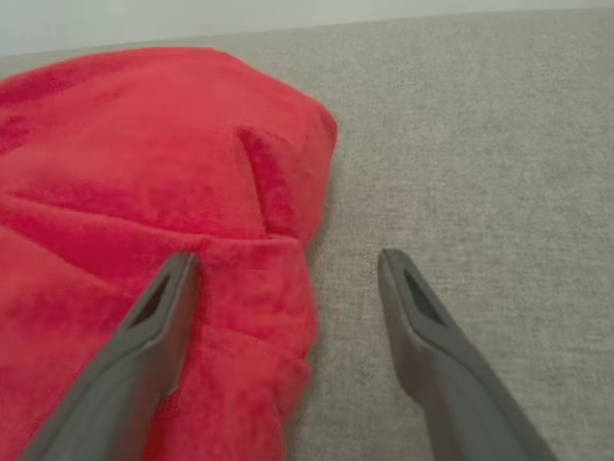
Looking at the garment located at (32, 255) and the spot at pixel (476, 448), the one further back is the garment located at (32, 255).
Comparing the spot at pixel (327, 247) with the spot at pixel (280, 227), the object at greater depth is the spot at pixel (327, 247).
The spot at pixel (174, 336) lies at roughly 8.7 centimetres from the camera.
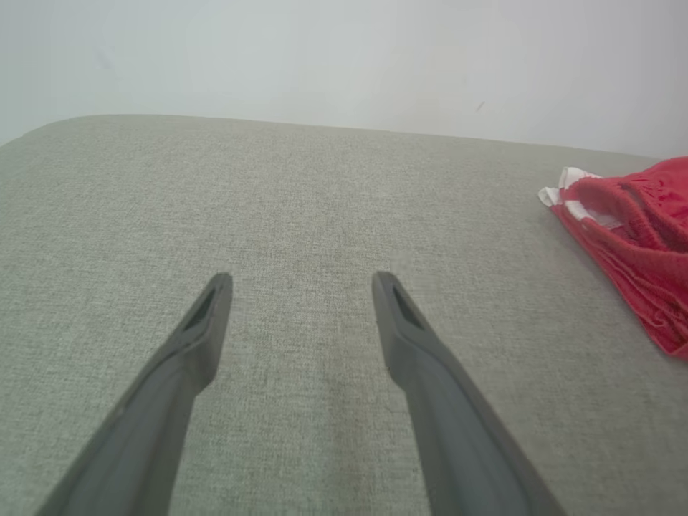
Looking at the spot at pixel (4, 202) and the spot at pixel (504, 395), the one further back is the spot at pixel (4, 202).
Comparing the garment located at (671, 236) with the spot at pixel (585, 392), the object at greater depth is the garment located at (671, 236).
The spot at pixel (266, 276) lies at roughly 19.0 centimetres from the camera.
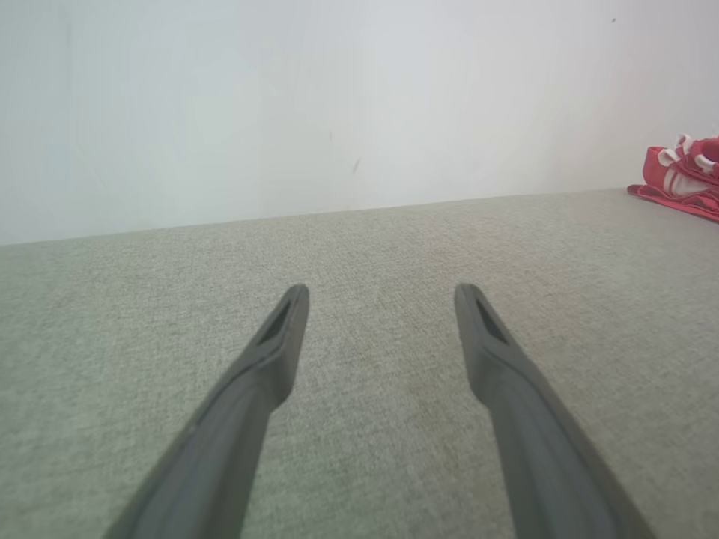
Looking at the spot at pixel (624, 294) and the spot at pixel (710, 362), the one further back is the spot at pixel (624, 294).
Comparing the spot at pixel (228, 172) with the spot at pixel (569, 216), the object at greater depth is the spot at pixel (228, 172).
The spot at pixel (63, 174) lies at roughly 37.5 centimetres from the camera.
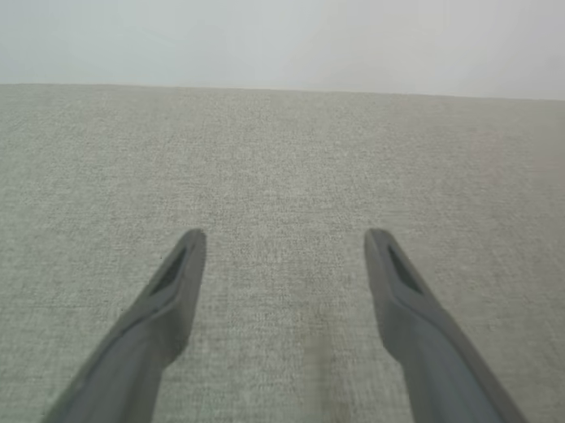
Looking at the spot at pixel (267, 358) and the spot at pixel (260, 230), the one further back is the spot at pixel (260, 230).
Comparing the spot at pixel (472, 315) with the spot at pixel (88, 60), the object at greater depth is the spot at pixel (88, 60).
The spot at pixel (319, 59) lies at roughly 52.0 centimetres from the camera.
